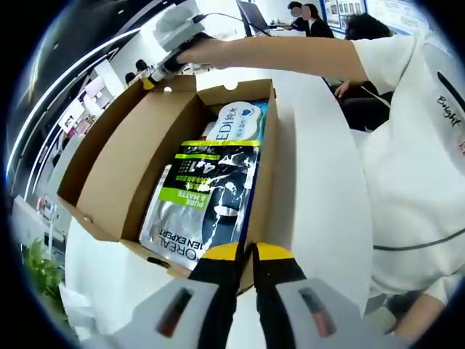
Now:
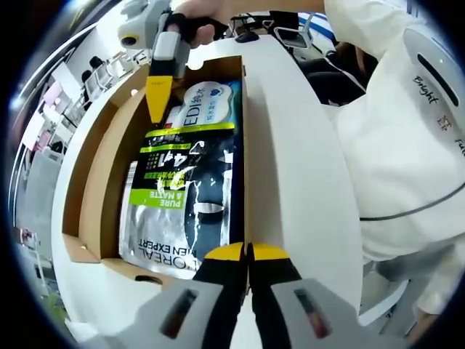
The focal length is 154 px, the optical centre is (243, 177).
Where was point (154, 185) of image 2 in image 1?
[183, 187]
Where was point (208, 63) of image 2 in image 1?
[241, 84]
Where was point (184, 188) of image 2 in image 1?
[209, 192]
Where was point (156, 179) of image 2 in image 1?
[186, 182]
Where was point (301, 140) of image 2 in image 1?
[325, 162]
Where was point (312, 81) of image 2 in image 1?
[348, 105]
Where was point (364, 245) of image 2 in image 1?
[374, 275]
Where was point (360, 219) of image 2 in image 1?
[374, 246]
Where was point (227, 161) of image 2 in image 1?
[249, 174]
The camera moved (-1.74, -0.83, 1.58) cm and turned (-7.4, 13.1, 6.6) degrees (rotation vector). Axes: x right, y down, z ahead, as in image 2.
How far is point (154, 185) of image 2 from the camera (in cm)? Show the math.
Match in image 1: (183, 187)
Lens distortion: too large to triangulate
Depth by eye ≈ 14.1 cm
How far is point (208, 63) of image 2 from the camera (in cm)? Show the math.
Match in image 1: (241, 84)
Lens distortion: too large to triangulate
Depth by eye ≈ 19.2 cm
